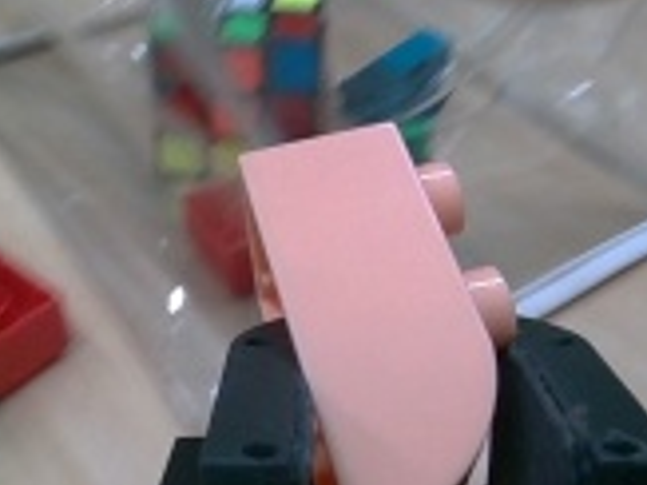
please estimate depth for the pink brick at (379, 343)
Depth: 0.093 metres.
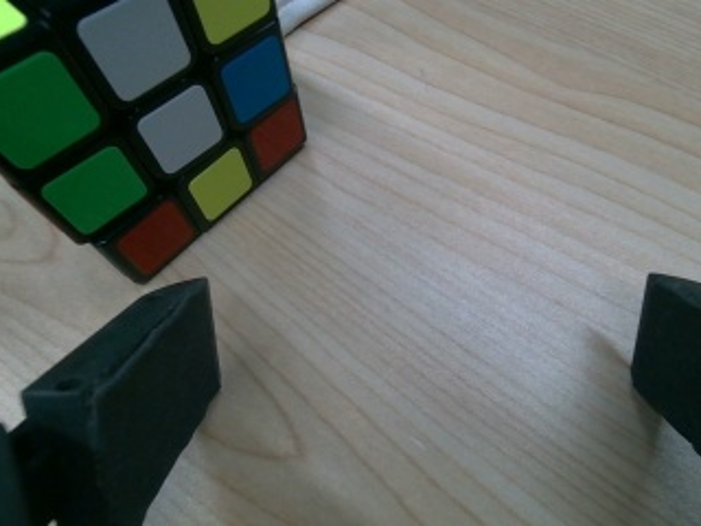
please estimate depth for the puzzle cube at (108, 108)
Depth: 0.085 metres.
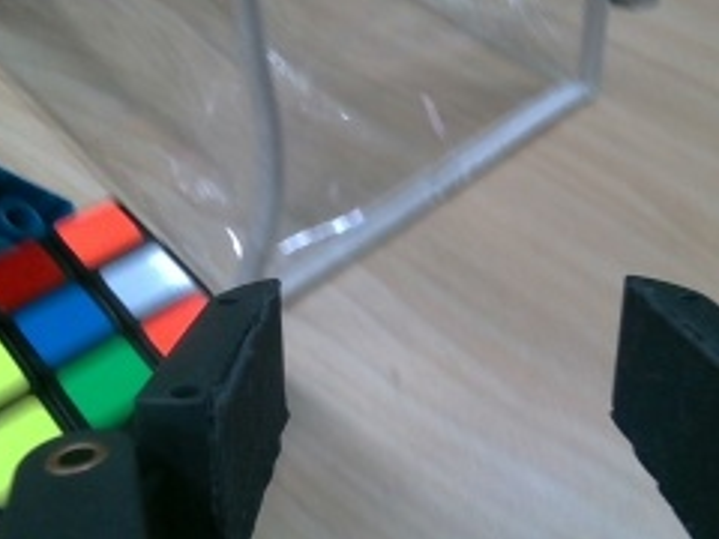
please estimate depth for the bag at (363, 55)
Depth: 0.309 metres.
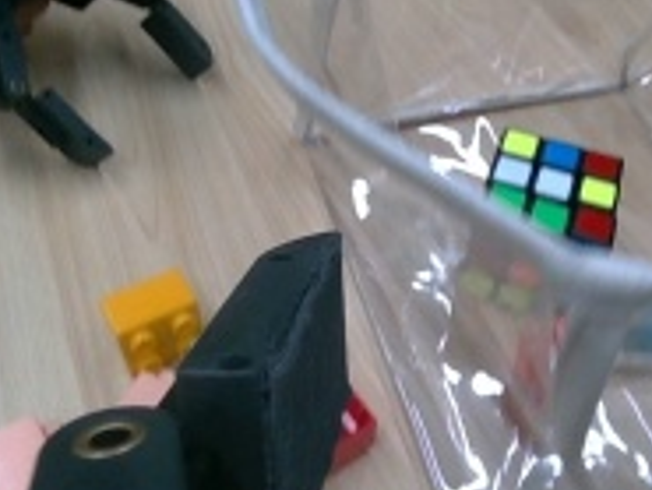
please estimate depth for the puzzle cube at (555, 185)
Depth: 0.311 metres.
